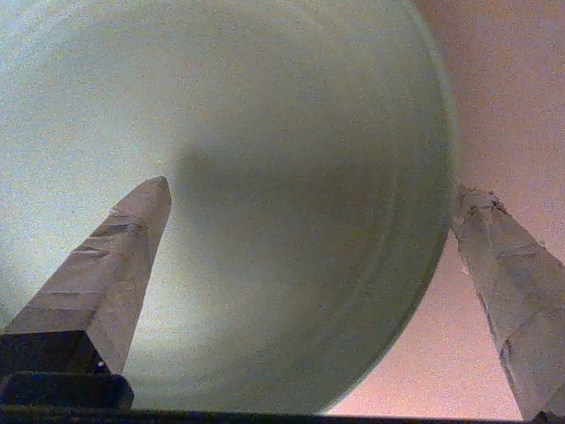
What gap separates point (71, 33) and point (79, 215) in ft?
0.24

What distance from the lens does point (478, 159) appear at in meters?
0.14

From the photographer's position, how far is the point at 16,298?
0.451 feet

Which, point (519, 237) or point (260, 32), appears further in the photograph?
point (260, 32)

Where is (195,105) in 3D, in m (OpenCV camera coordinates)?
(-0.035, -0.043, 0.152)

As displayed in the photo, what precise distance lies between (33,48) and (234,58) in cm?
8.1

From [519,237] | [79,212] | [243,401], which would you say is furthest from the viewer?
[79,212]

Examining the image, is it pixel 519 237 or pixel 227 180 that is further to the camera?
pixel 227 180

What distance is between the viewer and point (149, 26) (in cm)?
15.3

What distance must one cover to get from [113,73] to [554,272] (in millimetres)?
162

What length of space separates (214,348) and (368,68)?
4.64 inches

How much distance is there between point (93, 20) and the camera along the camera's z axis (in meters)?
0.15

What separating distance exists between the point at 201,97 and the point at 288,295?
0.09 m

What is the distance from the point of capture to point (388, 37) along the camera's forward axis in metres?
0.14

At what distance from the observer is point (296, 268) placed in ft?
0.45

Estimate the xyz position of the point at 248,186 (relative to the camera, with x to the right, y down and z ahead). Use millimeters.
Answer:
(-14, -10, 150)

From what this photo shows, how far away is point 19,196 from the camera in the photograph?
14.8cm

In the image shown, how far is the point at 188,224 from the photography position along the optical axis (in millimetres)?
146

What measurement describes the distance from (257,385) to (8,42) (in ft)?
0.53

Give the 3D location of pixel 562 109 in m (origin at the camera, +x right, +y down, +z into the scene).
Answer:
(0.103, -0.038, 0.138)

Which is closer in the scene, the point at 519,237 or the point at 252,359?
the point at 519,237

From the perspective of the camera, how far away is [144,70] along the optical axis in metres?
0.15

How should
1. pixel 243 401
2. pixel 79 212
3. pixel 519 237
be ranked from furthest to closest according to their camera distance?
pixel 79 212 > pixel 243 401 > pixel 519 237
